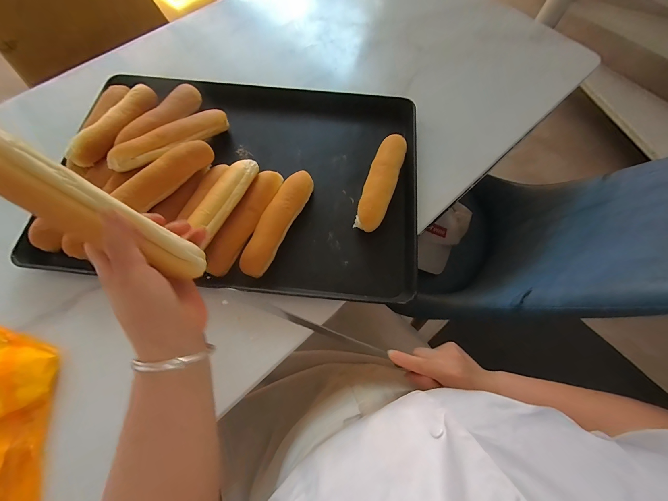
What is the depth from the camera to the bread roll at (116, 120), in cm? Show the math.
Opposite edges: (69, 167), (149, 87)
Real span across the view ~ 18.7 cm
Apparent span = sqrt((149 - 69)**2 + (167 - 87)**2) = 113 px
Focal length ~ 280 px
Depth = focal length * real span / apparent span = 280 * 18.7 / 113 = 46.3 cm
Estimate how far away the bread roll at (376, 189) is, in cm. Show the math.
Opposite edges: (398, 134), (364, 231)
Real span across the view ~ 17.0 cm
Apparent span = sqrt((398 - 364)**2 + (231 - 134)**2) = 103 px
Depth = focal length * real span / apparent span = 280 * 17.0 / 103 = 46.2 cm
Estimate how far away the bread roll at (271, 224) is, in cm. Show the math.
Opposite edges: (306, 171), (246, 274)
Real span across the view ~ 18.5 cm
Apparent span = sqrt((306 - 246)**2 + (274 - 171)**2) = 119 px
Depth = focal length * real span / apparent span = 280 * 18.5 / 119 = 43.5 cm
